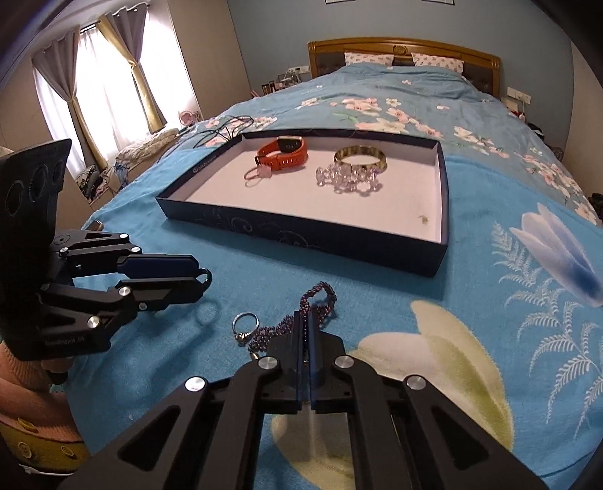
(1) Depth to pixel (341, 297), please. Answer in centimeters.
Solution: 14.4 cm
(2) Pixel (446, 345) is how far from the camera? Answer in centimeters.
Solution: 10.9 cm
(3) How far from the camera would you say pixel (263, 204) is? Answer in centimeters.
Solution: 22.8 cm
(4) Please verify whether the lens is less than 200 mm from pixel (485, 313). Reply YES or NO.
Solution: YES
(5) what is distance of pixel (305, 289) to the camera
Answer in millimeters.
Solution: 154 mm
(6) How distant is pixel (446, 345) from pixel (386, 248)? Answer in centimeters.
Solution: 7.1 cm
